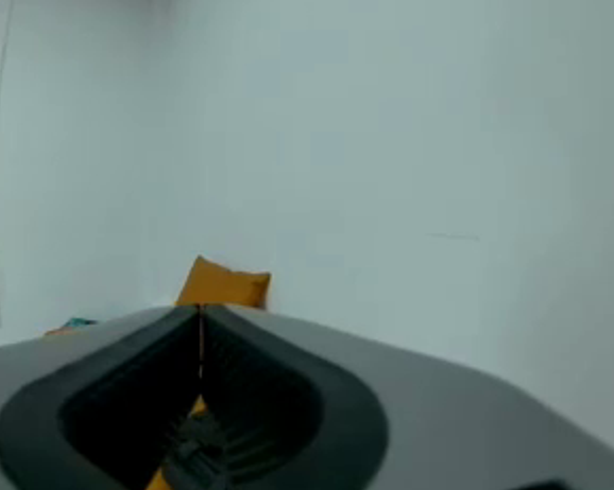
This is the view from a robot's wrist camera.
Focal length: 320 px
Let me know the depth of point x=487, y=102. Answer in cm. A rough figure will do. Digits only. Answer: 50
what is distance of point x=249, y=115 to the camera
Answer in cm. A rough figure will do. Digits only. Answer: 97
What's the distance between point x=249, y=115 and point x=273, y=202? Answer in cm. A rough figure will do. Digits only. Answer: 30
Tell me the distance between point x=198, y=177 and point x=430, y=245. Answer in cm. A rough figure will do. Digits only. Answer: 98
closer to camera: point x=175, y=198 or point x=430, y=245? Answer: point x=430, y=245
